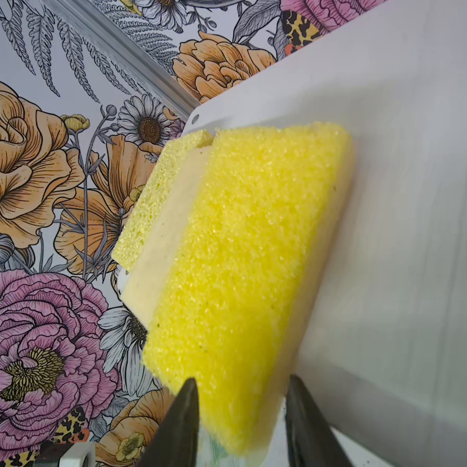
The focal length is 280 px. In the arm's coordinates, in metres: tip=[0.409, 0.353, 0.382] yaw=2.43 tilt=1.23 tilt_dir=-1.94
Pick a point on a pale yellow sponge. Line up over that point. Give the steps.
Pale yellow sponge: pixel (128, 247)
Spot straight below the gripper: (253, 394)
Error right in the picture: about -0.137 m
Error up in the picture: about 0.119 m
Picture right, in the arm's axes = (cos(yaw), sin(yaw)) = (cos(2.43), sin(2.43)) = (-0.757, 0.653)
Picture up, in the arm's axes = (-sin(yaw), cos(yaw)) = (-0.653, -0.757)
Move = error right * picture right + error up * picture up = -0.137 * (-0.757, 0.653) + 0.119 * (-0.653, -0.757) = (0.026, -0.180) m
Target = tip + move = (0.409, 0.353) + (0.026, -0.180) = (0.435, 0.173) m
Distance to move = sqrt(0.026^2 + (-0.180)^2) = 0.182 m
Lined up before the move (within 0.02 m)? 0.182 >= 0.02, so no
